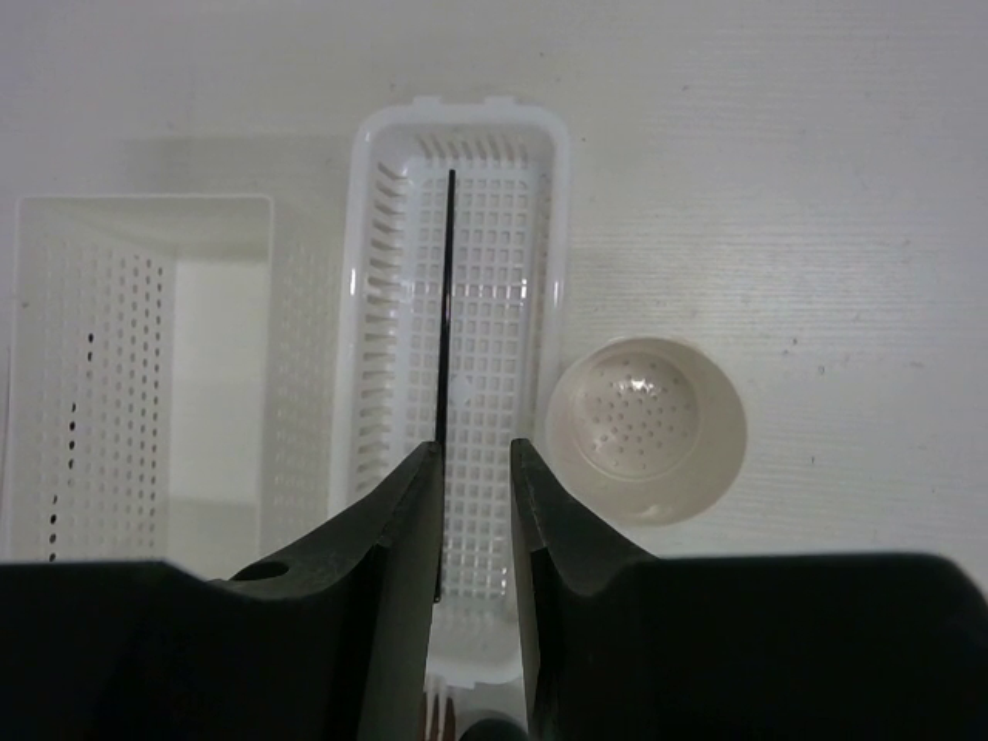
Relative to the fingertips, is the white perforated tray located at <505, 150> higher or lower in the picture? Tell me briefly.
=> The white perforated tray located at <505, 150> is higher in the picture.
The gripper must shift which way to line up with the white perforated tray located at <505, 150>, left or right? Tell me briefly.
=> Right, judging by the image.
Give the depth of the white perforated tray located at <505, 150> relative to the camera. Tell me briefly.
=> About 30.5 cm.
